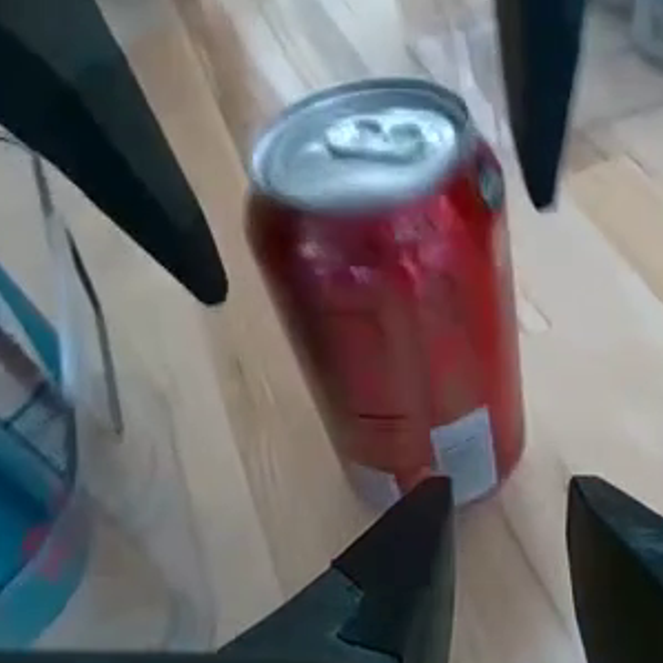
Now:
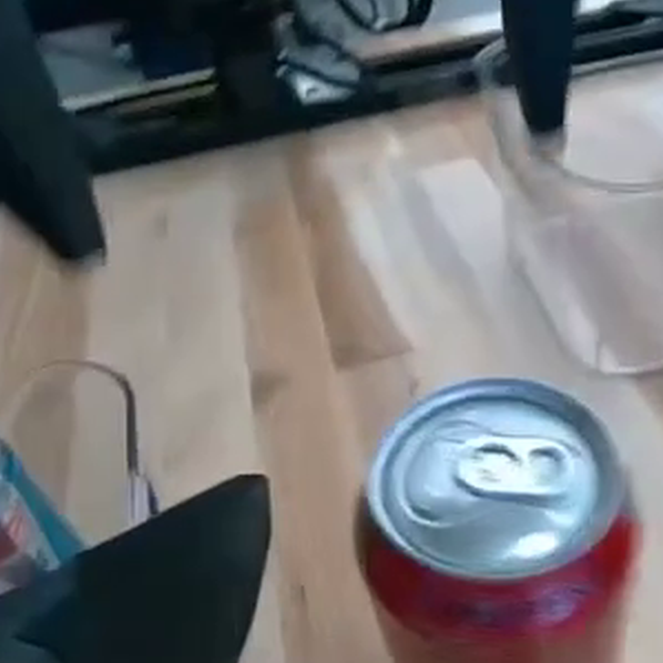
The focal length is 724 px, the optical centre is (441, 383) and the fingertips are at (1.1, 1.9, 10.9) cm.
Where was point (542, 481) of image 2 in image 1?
[404, 146]
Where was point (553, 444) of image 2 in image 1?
[414, 120]
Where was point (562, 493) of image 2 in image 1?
[428, 152]
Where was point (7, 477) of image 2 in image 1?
out of view
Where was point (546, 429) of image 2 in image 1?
[411, 113]
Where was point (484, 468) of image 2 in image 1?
[353, 135]
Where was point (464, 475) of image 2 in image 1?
[334, 140]
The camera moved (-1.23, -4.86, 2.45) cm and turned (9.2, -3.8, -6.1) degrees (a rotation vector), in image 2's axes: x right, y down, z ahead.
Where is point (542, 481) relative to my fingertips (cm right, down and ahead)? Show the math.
Match in image 1: (404, 146)
Lens distortion: small
Without the rotation = (404, 146) rotated by (-9.2, 3.8, 6.1) degrees = (471, 269)
Disparity in y = 269 - 481 = -212 px
Pixels from centre = 269 - 383 = -114 px
Depth = (focal length * move down - pixels from centre * move ahead) / disparity = (724 * (-4.86) - (-114) * 2.45) / (-212) = (-3518.64 - (-279.3)) / (-212) = -3239.34 / (-212) = 15.3 cm
Right of the camera = (x - centre x) * depth / focal length = (542 - 441) * 15.3 / 724 = 2.1 cm
Down from the camera = (y - centre y) * depth / focal length = (481 - 383) * 15.3 / 724 = 2.1 cm
Offset = (right, down, depth) - fingertips = (2.1, 2.1, 15.3) - (1.1, 1.9, 10.9) = (1.0, 0.2, 4.4) cm
Between the fingers? no
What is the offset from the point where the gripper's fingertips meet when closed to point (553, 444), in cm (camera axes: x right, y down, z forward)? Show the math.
Match in image 1: (414, 120)
Lens distortion: small
Without the rotation = (414, 120) rotated by (-9.2, 3.8, 6.1) degrees = (483, 246)
Disparity in y = 246 - 444 = -198 px
Pixels from centre = 246 - 383 = -137 px
Depth = (focal length * move down - pixels from centre * move ahead) / disparity = (724 * (-4.86) - (-137) * 2.45) / (-198) = (-3518.64 - (-335.65)) / (-198) = -3182.99 / (-198) = 16.1 cm
Right of the camera = (x - centre x) * depth / focal length = (553 - 441) * 16.1 / 724 = 2.5 cm
Down from the camera = (y - centre y) * depth / focal length = (444 - 383) * 16.1 / 724 = 1.4 cm
Offset = (right, down, depth) - fingertips = (2.5, 1.4, 16.1) - (1.1, 1.9, 10.9) = (1.4, -0.5, 5.2) cm
Between the fingers? no
